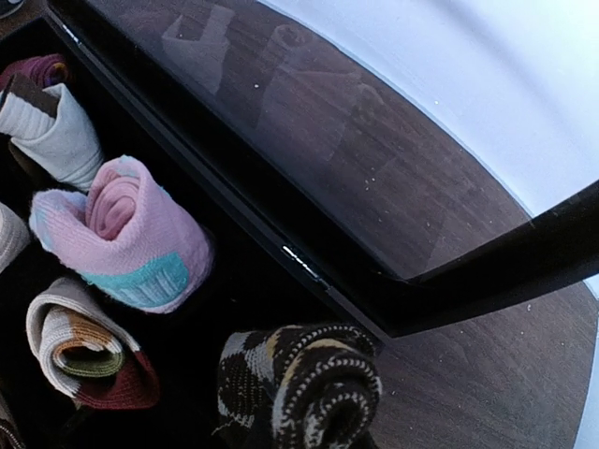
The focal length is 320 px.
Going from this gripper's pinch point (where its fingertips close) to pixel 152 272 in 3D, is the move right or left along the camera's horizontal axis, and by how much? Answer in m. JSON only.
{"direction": "left", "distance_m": 0.057}

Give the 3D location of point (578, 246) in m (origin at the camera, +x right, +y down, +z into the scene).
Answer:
(0.080, 0.007, 0.069)

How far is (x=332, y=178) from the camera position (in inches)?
10.86

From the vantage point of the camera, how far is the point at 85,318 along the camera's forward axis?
4.34 inches

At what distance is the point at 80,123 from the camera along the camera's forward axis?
0.503 feet

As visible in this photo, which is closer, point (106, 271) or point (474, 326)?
point (106, 271)

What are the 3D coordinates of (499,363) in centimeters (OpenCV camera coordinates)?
(20.0, 14.5, 26.1)

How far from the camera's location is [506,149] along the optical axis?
0.350 meters

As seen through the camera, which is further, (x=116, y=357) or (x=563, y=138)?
(x=563, y=138)

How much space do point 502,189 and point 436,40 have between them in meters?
0.206

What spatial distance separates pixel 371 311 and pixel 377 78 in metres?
0.306

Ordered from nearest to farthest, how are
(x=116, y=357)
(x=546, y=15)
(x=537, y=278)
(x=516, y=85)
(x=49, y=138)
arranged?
(x=537, y=278) → (x=116, y=357) → (x=49, y=138) → (x=546, y=15) → (x=516, y=85)

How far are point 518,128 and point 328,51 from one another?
254mm

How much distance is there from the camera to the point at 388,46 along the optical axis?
1.104 feet

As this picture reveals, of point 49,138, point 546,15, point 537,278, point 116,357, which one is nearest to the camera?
point 537,278

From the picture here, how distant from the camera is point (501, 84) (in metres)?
0.297

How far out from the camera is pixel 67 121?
5.60 inches

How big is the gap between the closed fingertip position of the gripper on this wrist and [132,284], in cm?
7.3

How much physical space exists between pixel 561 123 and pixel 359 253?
0.335 m

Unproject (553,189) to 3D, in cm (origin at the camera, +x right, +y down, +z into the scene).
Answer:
(34.4, -4.5, 34.3)

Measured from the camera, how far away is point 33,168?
149mm

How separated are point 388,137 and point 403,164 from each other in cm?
3.4

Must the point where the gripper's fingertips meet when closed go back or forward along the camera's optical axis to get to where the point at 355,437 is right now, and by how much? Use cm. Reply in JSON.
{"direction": "back", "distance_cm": 3.2}

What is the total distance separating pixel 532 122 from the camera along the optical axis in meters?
0.303

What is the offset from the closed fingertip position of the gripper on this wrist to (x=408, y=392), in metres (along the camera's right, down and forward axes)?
(0.083, 0.084, 0.132)

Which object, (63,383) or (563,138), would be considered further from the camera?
(563,138)

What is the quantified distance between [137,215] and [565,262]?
5.38 inches
